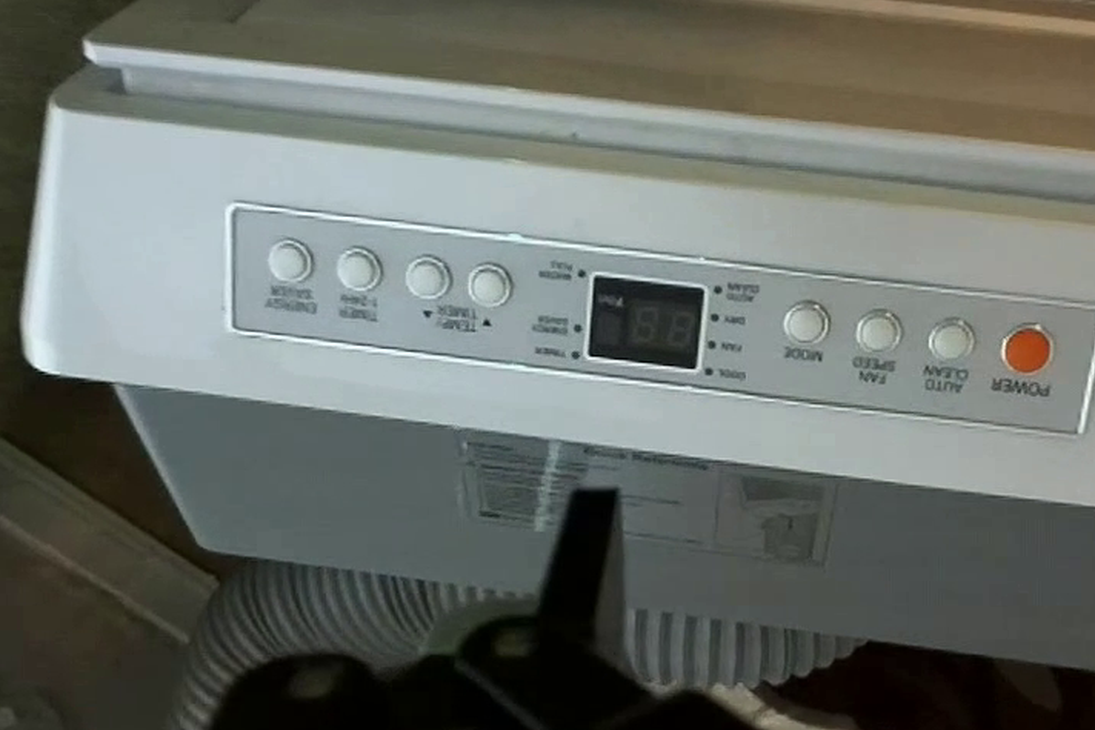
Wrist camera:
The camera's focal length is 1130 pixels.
Measure the small display at (646,321) to the orange-red power button at (1028,349), straight line. Answer in inches. -> Approx. 5 in
Would the small display at (646,321) make it through a 0.93 in-wide passage? Return a boolean. -> False
In this picture, how far from the camera is the small display at (646,321), in inches? -> Approx. 16 in
What is the depth value of the orange-red power button at (1028,349), in inches? -> Approx. 15 in
